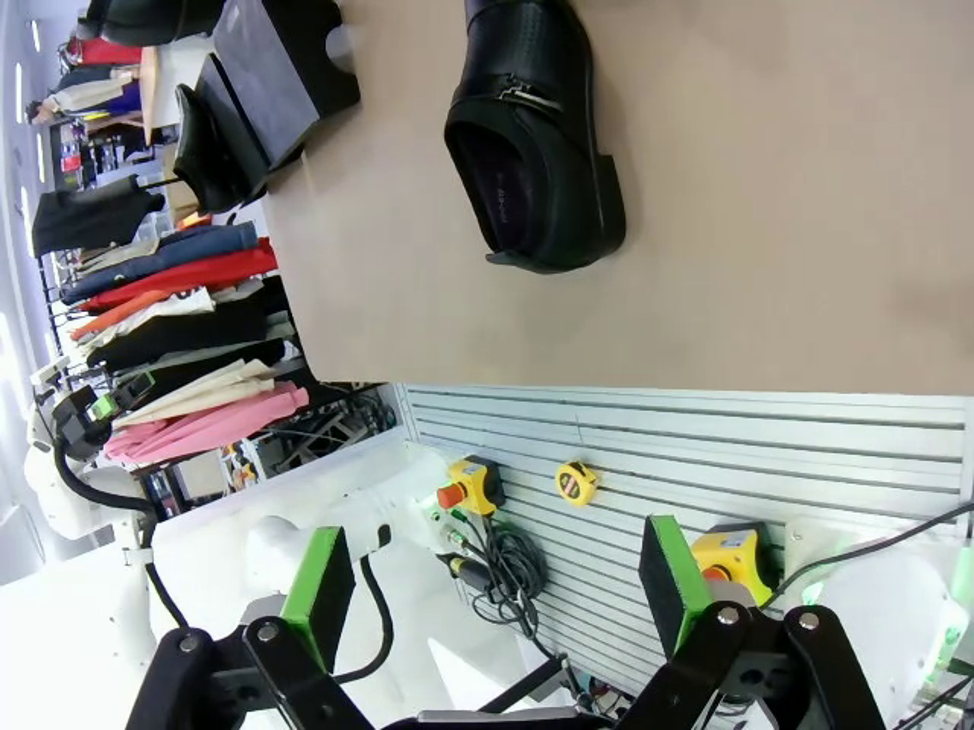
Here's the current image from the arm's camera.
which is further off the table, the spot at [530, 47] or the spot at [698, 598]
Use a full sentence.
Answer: Of the spot at [530, 47] and the spot at [698, 598], the spot at [698, 598] is higher.
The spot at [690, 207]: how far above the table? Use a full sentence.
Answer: Measured up from the table, the spot at [690, 207] is at 0 mm.
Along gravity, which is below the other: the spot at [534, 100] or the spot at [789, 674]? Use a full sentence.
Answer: The one that's lower is the spot at [534, 100].
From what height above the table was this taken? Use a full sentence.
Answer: The camera is 328 mm above the table.
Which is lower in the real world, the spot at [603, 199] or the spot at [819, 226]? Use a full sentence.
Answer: The one that's lower is the spot at [819, 226].
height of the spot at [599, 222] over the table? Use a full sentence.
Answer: Measured up from the table, the spot at [599, 222] is at 33 mm.
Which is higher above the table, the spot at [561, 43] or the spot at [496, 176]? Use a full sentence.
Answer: The one that's higher is the spot at [496, 176].
